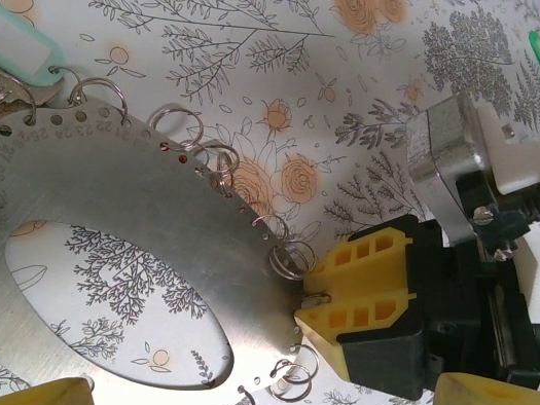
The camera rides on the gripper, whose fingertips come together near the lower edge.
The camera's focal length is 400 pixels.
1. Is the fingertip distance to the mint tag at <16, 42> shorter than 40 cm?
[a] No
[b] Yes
[b]
